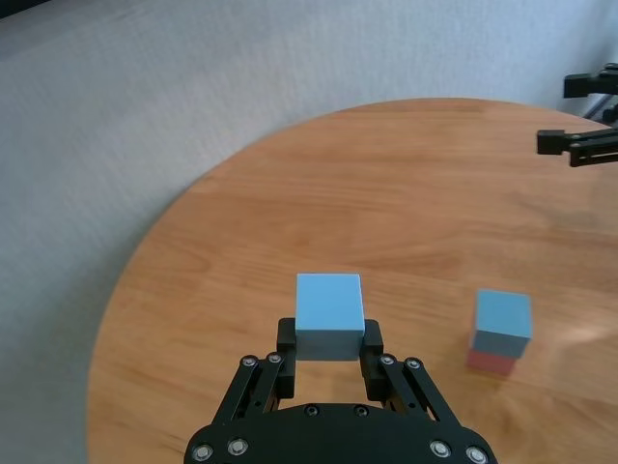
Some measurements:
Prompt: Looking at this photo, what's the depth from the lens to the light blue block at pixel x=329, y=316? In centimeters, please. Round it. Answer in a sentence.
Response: Relative to the camera, the light blue block at pixel x=329, y=316 sits at a depth of 17 centimeters.

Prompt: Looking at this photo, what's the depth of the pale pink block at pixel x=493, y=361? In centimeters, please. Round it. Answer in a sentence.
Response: Relative to the camera, the pale pink block at pixel x=493, y=361 sits at a depth of 25 centimeters.

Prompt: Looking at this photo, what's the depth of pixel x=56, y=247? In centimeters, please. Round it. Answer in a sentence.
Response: Relative to the camera, pixel x=56, y=247 sits at a depth of 44 centimeters.

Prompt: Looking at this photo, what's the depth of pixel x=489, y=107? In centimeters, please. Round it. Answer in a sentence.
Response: Relative to the camera, pixel x=489, y=107 sits at a depth of 48 centimeters.

